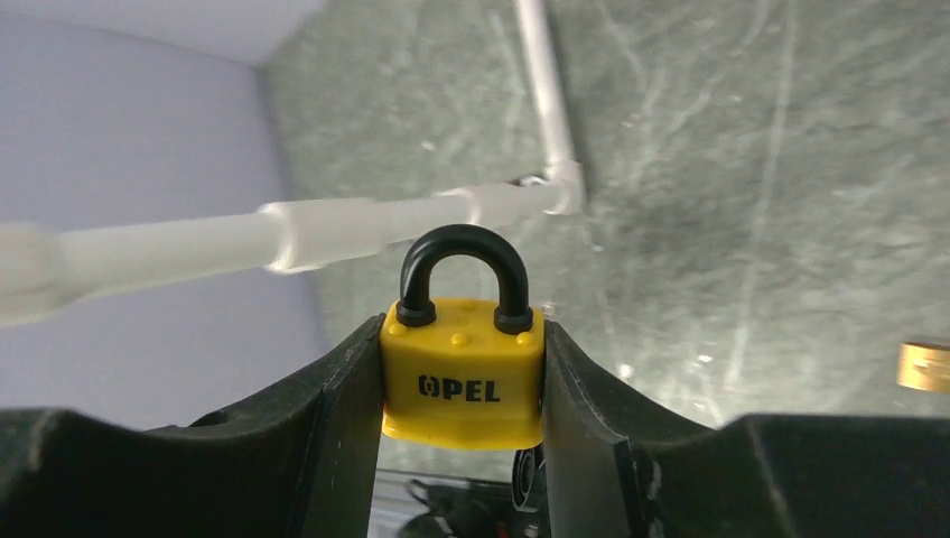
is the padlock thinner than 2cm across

No

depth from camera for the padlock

Roughly 12.5cm

